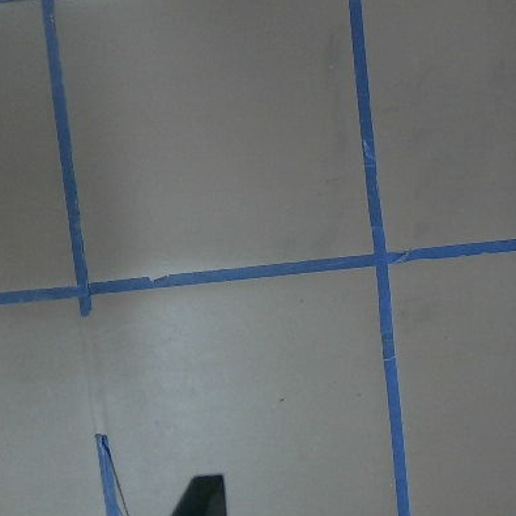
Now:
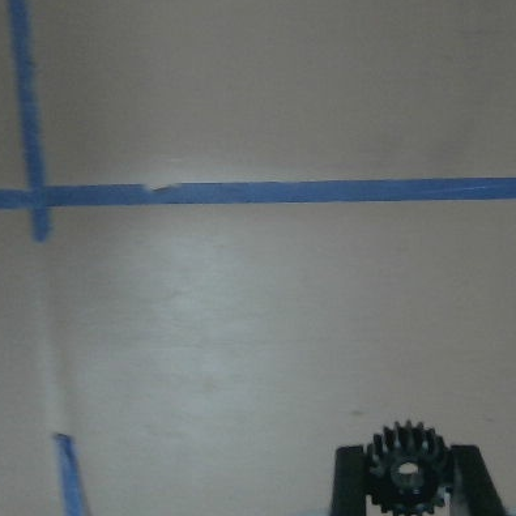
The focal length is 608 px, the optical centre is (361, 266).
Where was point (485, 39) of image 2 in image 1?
[336, 183]
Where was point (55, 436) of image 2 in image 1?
[96, 436]
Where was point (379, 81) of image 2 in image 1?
[280, 209]
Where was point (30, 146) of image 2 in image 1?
[77, 259]
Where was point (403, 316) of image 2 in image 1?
[305, 340]
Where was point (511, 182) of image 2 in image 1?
[358, 258]
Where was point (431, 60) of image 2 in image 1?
[308, 196]
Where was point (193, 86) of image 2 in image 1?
[174, 218]
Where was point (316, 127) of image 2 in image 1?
[247, 236]
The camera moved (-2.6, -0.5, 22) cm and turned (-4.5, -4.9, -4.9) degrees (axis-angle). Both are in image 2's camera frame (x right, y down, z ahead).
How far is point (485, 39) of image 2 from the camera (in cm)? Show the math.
Match in image 1: (336, 183)
Lens distortion: small
With the camera's turn undone = (336, 183) rotated by (4.5, 4.9, 4.9) degrees = (397, 134)
Shift in y = 134 − 39 = 95 px
Pixels from centre = 134 − 266 = -132 px
Depth = (focal length × move down − pixels from centre × move ahead) / shift = (608 × (-0.5) − (-132) × 22) / 95 = (-304 − (-2904)) / 95 = 2600 / 95 = 27.4 cm
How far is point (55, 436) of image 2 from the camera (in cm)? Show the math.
Match in image 1: (96, 436)
Lens distortion: small
With the camera's turn undone = (96, 436) rotated by (4.5, 4.9, 4.9) degrees = (149, 361)
Shift in x = 149 − 55 = 94 px
Pixels from centre = 149 − 361 = -212 px
Depth = (focal length × move right − pixels from centre × move ahead) / shift = (608 × (-2.6) − (-212) × 22) / 94 = (-1580.8 − (-4664)) / 94 = 3083.2 / 94 = 32.8 cm
